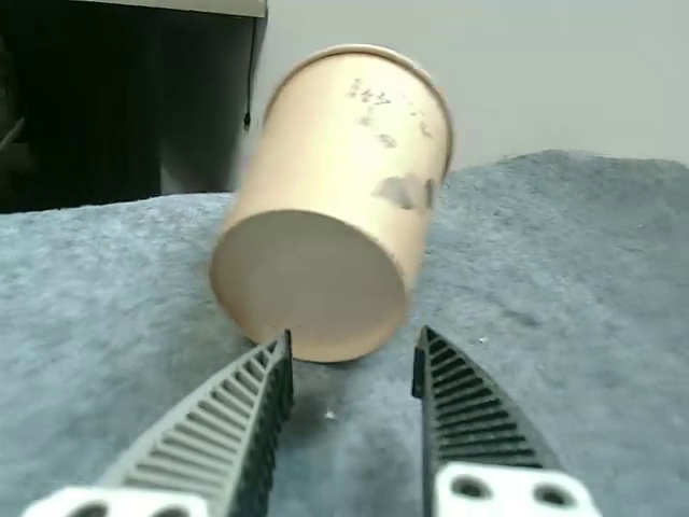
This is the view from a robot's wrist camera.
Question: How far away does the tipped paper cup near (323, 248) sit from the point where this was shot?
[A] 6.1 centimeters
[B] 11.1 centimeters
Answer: B

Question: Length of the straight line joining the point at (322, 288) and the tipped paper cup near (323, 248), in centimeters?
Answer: 1.2 centimeters

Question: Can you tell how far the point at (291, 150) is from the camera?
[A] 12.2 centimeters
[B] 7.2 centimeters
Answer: A

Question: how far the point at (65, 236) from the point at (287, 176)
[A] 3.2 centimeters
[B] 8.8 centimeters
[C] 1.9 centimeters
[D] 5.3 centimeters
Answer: B

